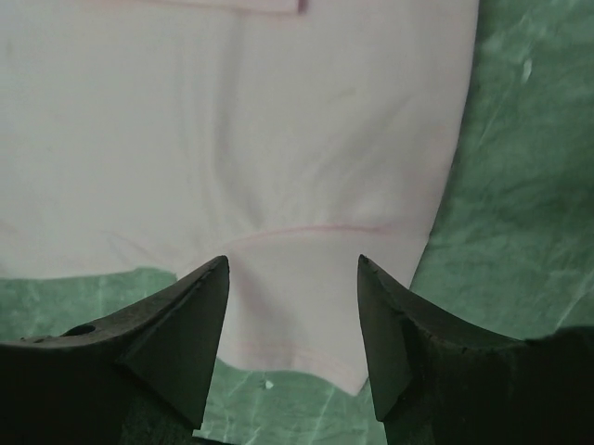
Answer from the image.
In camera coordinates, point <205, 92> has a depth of 220 millimetres.
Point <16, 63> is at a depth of 256 millimetres.
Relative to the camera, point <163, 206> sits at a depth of 257 millimetres.
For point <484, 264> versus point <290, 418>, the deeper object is point <290, 418>.
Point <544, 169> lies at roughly 180 millimetres from the camera.
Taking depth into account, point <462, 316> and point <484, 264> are 36 millimetres apart.
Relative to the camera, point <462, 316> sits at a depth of 217 millimetres.
